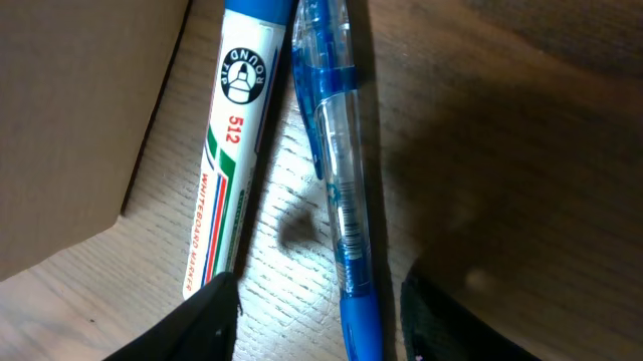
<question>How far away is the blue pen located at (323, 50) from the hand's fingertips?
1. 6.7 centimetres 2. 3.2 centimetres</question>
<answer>1. 6.7 centimetres</answer>
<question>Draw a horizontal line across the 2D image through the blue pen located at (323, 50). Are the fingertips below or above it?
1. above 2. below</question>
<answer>2. below</answer>
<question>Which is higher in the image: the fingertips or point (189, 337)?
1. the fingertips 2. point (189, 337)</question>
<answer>1. the fingertips</answer>
